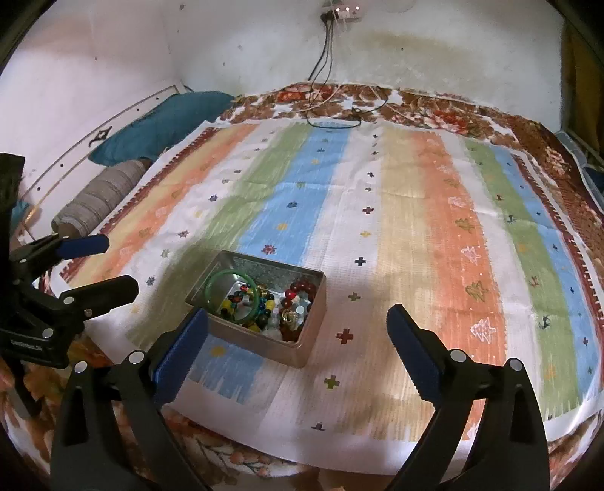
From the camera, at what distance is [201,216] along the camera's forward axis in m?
0.447

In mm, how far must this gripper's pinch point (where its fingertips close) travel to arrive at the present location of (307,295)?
150

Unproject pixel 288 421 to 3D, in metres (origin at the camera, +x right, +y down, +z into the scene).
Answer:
(-0.013, 0.173, 0.184)

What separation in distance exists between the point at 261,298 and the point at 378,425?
21.5cm

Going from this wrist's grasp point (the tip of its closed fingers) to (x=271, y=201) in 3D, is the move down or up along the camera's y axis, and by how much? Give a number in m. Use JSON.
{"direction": "up", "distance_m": 0.127}

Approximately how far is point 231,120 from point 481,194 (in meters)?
0.954

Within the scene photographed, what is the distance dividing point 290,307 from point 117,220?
0.557 meters

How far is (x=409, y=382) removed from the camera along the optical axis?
20.2 centimetres

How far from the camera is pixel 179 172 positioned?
614mm

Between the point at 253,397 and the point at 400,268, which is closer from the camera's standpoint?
the point at 253,397

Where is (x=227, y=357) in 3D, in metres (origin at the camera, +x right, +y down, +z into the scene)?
(-0.088, 0.132, 0.245)

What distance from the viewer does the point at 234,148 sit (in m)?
0.659

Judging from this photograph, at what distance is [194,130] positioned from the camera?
2.684 ft

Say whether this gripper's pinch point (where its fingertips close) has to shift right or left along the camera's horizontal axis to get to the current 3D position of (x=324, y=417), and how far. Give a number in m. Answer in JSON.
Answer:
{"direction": "right", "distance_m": 0.022}

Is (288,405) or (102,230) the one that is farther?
(102,230)

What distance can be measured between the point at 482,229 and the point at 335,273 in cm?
30.1

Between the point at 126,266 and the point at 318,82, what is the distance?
1.043 meters

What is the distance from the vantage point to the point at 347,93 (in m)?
0.831

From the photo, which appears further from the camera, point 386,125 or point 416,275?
point 386,125

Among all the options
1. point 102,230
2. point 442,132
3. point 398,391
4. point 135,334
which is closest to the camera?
point 398,391

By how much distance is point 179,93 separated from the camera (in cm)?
99.3

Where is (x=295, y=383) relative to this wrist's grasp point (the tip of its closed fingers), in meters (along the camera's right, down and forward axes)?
(-0.007, 0.109, 0.089)

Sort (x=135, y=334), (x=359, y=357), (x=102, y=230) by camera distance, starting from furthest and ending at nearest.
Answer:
(x=102, y=230)
(x=135, y=334)
(x=359, y=357)

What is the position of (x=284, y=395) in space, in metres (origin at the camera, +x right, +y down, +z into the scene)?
(-0.018, 0.155, 0.207)

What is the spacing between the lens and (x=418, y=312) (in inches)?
10.30

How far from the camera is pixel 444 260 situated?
0.308 meters

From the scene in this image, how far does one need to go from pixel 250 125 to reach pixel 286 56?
447mm
